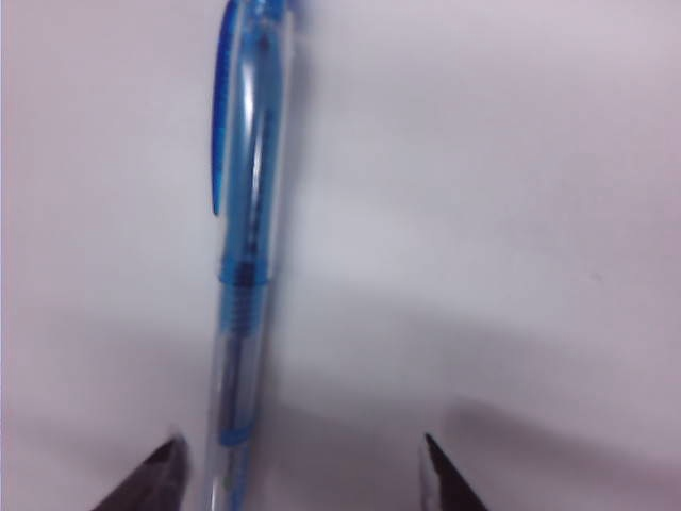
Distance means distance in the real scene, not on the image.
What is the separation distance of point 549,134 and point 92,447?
137 mm

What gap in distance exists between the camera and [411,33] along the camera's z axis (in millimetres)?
98

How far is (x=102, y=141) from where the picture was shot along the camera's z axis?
11.3 centimetres

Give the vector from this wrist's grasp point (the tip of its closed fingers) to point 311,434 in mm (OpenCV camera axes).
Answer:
(0, 7, 24)

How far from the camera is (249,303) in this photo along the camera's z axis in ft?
0.348

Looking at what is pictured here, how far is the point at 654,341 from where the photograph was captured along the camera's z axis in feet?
0.336

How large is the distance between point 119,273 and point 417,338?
74 millimetres

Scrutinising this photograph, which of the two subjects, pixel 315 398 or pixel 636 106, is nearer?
pixel 636 106

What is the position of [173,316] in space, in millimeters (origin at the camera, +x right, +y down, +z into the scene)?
(-42, 15, 119)

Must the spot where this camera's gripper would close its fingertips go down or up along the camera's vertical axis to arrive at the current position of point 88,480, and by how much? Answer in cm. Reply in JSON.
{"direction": "down", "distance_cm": 2.5}

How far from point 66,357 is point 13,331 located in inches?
0.63

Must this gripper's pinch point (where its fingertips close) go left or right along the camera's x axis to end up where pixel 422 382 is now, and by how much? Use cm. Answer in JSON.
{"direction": "right", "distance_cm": 2.7}

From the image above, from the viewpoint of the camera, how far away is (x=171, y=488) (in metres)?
0.089

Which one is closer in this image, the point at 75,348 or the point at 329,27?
the point at 329,27

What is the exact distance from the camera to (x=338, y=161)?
4.14 inches

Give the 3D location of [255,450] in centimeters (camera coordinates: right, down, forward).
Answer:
(-2.3, 5.0, 12.3)

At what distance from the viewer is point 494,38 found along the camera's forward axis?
96 millimetres

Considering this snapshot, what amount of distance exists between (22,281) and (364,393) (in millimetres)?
91

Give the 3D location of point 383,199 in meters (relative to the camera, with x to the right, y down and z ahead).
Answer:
(0.008, -0.012, 0.106)

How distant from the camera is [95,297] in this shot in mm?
122

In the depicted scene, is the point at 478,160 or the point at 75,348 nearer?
the point at 478,160

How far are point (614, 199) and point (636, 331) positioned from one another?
29 millimetres

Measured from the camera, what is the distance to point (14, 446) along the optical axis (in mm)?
135

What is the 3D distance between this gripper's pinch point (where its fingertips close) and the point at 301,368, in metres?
0.023
